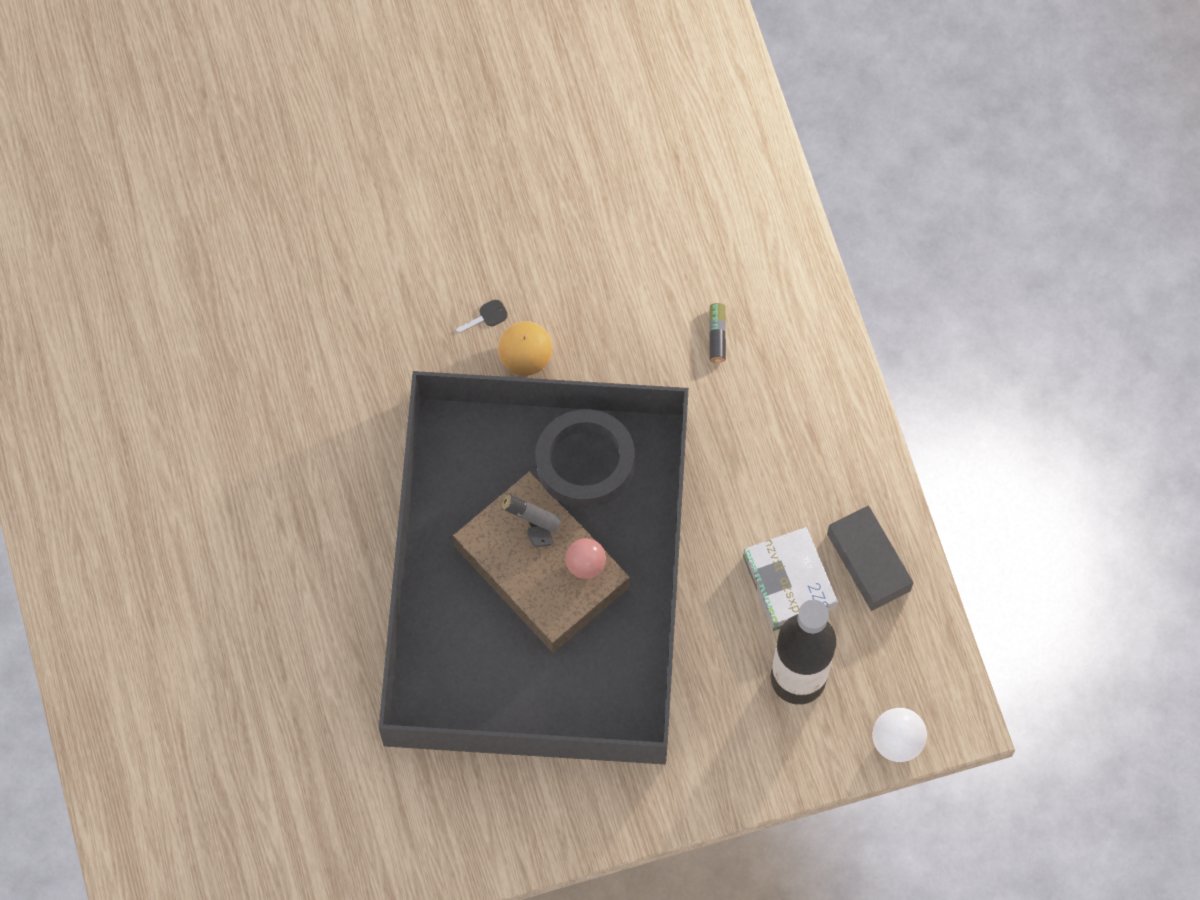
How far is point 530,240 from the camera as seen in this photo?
3.238m

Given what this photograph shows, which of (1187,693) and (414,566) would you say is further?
(1187,693)

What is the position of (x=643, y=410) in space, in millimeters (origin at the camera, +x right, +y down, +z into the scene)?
(48, -44, 3155)

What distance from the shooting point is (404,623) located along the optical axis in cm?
307.7

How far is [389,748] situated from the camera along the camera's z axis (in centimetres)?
303.2

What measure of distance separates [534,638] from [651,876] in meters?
0.848

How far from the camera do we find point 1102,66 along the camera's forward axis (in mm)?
4246

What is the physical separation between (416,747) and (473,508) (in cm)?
27.4

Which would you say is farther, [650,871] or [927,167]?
[927,167]

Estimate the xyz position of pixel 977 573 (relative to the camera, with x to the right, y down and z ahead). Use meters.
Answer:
(0.524, 0.172, 3.971)

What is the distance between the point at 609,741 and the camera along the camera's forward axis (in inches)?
116.43

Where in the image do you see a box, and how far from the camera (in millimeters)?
[788,575], 3069 millimeters

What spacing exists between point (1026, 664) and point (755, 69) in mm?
1039

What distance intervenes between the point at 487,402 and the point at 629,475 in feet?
0.651

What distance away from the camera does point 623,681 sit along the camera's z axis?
3054 millimetres

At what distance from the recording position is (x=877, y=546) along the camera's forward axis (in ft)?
10.094

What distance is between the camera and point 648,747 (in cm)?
296.3
